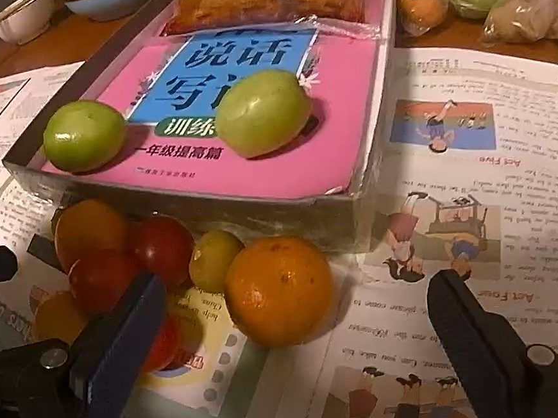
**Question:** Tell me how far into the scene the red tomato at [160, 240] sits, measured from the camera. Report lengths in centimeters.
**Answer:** 15.8 centimeters, roughly.

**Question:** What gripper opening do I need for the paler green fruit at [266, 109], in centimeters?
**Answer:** 4.7 centimeters or so.

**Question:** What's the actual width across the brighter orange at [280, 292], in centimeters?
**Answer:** It's about 3.9 centimeters across.

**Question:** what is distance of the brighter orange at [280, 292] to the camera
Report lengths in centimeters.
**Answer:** That's 13.1 centimeters.

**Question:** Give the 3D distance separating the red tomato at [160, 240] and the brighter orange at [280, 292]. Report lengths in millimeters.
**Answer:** Close to 61 millimeters.

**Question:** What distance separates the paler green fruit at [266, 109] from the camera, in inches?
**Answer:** I'd say 7.2 inches.

